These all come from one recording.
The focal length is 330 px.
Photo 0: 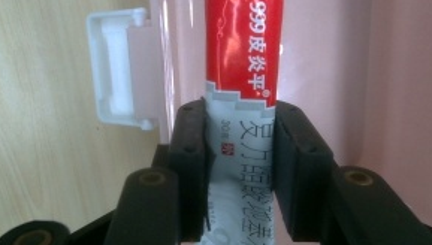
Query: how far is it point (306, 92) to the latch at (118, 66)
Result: 16.3 cm
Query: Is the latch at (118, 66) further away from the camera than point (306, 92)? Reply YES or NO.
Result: NO
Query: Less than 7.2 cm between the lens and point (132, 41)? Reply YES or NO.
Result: NO
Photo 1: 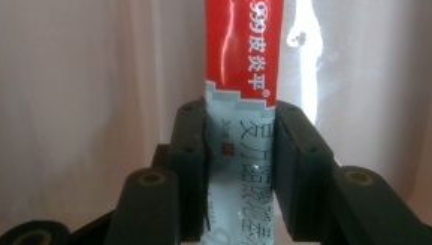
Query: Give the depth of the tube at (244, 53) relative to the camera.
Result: 7.1 cm
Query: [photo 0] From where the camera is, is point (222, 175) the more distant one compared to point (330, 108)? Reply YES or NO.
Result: NO
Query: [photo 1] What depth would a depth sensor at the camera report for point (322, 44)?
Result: 16.5 cm
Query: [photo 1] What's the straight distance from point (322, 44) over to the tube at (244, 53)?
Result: 10.9 cm
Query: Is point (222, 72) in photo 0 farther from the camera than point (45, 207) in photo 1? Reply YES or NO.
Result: NO
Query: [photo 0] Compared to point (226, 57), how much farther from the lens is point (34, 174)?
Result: 18.2 cm
